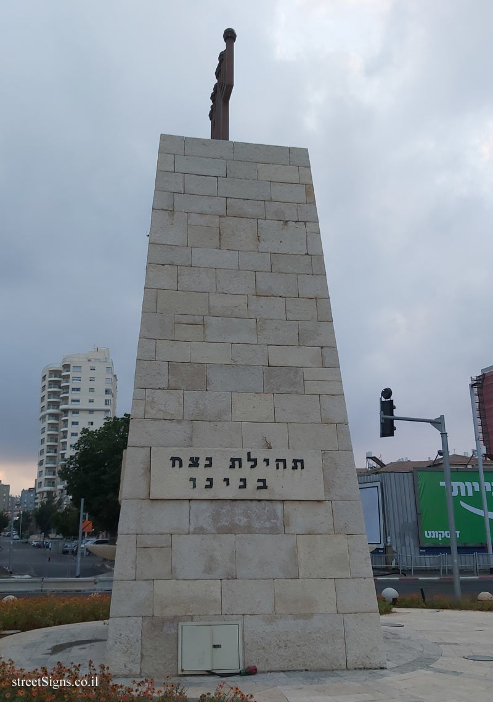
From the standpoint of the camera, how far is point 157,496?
8570 mm

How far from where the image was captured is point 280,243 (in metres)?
10.4

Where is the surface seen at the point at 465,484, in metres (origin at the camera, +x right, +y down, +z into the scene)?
(13.31, 8.13, 36.62)

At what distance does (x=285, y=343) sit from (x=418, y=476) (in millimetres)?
28755

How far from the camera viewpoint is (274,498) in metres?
8.92

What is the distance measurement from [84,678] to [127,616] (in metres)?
1.22

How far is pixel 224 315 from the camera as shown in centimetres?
973

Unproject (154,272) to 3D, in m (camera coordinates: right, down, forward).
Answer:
(-1.48, -1.27, 9.72)

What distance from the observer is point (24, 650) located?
364 inches

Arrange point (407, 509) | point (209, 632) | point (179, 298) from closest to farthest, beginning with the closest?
point (209, 632)
point (179, 298)
point (407, 509)

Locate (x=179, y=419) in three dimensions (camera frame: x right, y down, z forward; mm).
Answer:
(-1001, 1024, 9023)

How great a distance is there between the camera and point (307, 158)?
11.2m

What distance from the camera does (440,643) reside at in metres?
10.3

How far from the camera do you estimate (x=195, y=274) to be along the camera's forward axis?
9.87 m

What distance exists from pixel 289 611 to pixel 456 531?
30.0 metres

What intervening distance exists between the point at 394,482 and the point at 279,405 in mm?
28569

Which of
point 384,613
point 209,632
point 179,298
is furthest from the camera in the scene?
point 384,613

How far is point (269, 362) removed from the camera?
9633 mm

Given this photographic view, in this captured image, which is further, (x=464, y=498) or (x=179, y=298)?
(x=464, y=498)

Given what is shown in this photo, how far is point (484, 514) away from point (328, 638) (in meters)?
30.6

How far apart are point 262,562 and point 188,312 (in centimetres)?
394

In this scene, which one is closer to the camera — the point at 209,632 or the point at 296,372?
the point at 209,632
